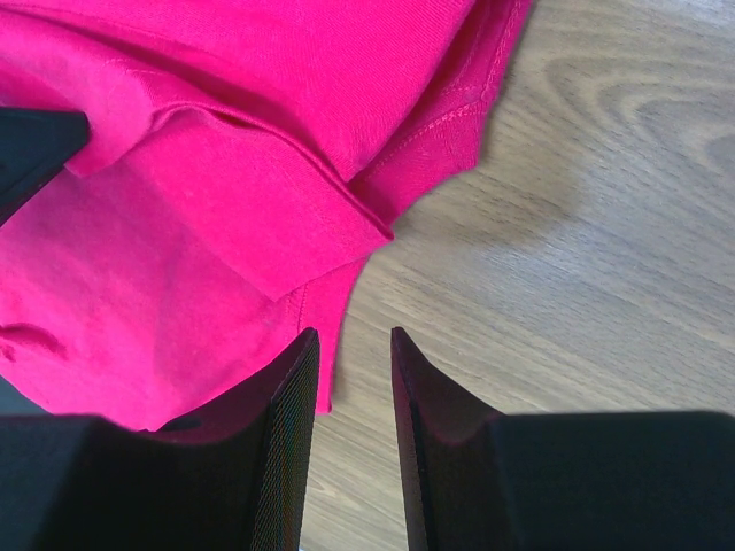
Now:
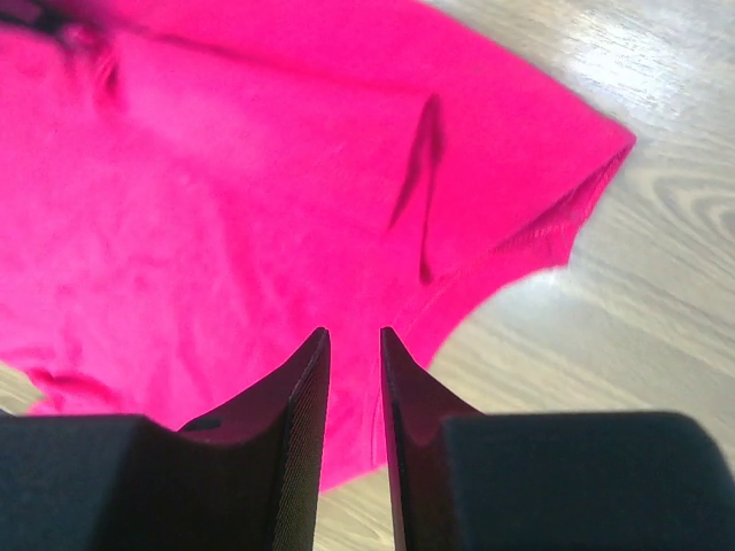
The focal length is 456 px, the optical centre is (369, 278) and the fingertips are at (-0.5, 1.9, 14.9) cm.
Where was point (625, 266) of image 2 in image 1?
[525, 185]
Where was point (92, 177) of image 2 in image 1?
out of view
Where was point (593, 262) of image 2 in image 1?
[487, 182]
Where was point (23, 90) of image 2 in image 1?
out of view
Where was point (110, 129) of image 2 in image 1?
out of view
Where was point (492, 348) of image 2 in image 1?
[391, 289]
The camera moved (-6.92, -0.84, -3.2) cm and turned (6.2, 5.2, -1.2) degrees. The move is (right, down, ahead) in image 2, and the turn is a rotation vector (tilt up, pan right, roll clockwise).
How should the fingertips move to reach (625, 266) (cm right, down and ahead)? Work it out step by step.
In image 1: (525, 185)
Lens distortion: small
Corrected for the turn = (525, 185) rotated by (-6.2, -5.2, 1.2) degrees = (479, 240)
Parallax in x = 479 - 625 = -146 px
Pixels from centre = 479 - 369 = 110 px
Depth = (focal length · move right - pixels from centre · move ahead) / parallax = (456 · (-6.92) - 110 · (-3.2)) / (-146) = (-3155.52 - (-352)) / (-146) = -2803.52 / (-146) = 19.2 cm
Right of the camera = (x - centre x) · depth / focal length = (625 - 369) · 19.2 / 456 = 10.8 cm
Down from the camera = (y - centre y) · depth / focal length = (266 - 278) · 19.2 / 456 = -0.5 cm
Offset = (right, down, depth) - fingertips = (10.8, -0.5, 19.2) - (-0.5, 1.9, 14.9) = (11.3, -2.4, 4.3) cm
Would closing now pinch that exact spot? no
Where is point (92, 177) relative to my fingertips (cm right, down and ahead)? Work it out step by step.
In image 1: out of view, so can't triangulate
Depth ≈ 24.9 cm
Right of the camera ≈ -15.4 cm
Down from the camera ≈ -5.6 cm
Offset = (right, down, depth) - fingertips = (-15.4, -5.6, 24.9) - (-0.5, 1.9, 14.9) = (-14.9, -7.5, 10.0) cm
Would closing now pinch that exact spot? no
